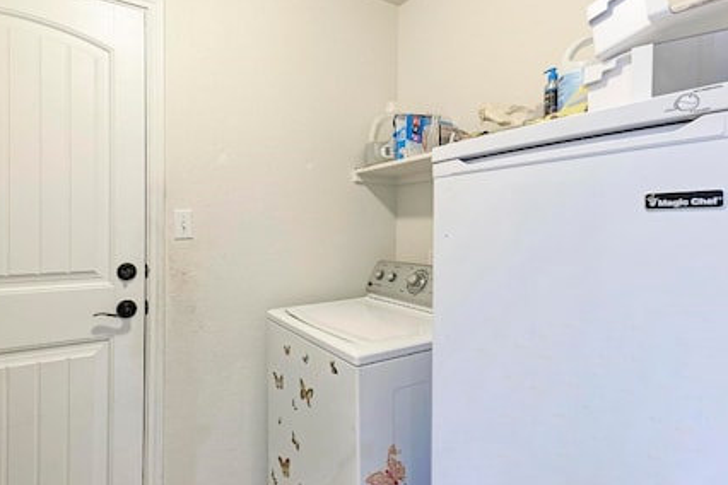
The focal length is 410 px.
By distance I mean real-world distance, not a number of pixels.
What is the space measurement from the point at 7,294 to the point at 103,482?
2.52 ft

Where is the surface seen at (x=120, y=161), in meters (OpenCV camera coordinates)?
(-0.91, -0.30, 1.44)

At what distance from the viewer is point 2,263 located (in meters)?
1.26

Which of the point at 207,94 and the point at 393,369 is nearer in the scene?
the point at 393,369

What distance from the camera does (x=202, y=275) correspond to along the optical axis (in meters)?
1.64

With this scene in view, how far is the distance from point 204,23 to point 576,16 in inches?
55.5

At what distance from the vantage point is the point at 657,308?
25.5 inches

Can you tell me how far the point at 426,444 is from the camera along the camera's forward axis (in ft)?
4.33

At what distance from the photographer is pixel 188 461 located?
1635mm

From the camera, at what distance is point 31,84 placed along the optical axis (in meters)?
1.26

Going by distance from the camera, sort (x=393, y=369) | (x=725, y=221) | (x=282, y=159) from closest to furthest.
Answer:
(x=725, y=221), (x=393, y=369), (x=282, y=159)

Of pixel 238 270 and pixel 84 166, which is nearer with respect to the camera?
pixel 84 166

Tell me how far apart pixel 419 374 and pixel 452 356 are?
387 mm

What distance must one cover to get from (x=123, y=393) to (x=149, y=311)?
0.31 metres

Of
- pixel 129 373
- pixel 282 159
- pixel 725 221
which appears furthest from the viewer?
pixel 282 159

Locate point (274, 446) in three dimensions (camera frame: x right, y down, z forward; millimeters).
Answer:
(-384, 838, 1718)

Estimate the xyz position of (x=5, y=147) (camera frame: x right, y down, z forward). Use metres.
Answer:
(-1.18, -0.31, 1.24)

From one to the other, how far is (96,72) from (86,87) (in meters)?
0.07

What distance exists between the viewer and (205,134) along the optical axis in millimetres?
1620

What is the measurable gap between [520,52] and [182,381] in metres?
1.87

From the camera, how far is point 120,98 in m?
1.42

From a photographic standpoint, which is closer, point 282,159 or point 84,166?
point 84,166

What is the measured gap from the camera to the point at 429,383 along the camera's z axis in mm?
1343
